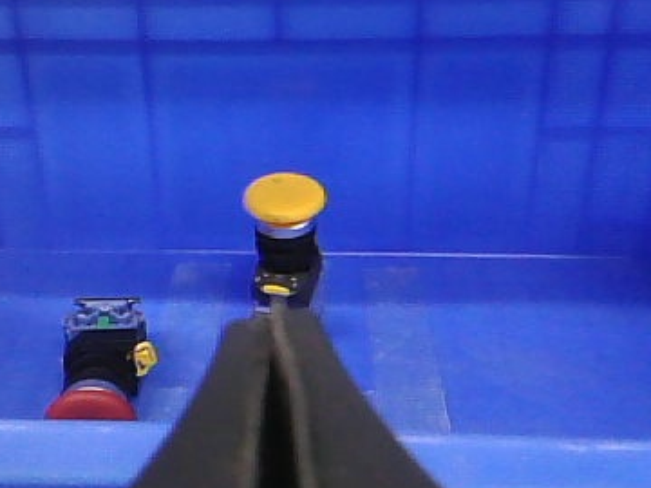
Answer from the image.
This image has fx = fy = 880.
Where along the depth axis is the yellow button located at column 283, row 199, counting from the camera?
40.0 centimetres.
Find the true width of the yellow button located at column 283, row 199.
3.7 centimetres.
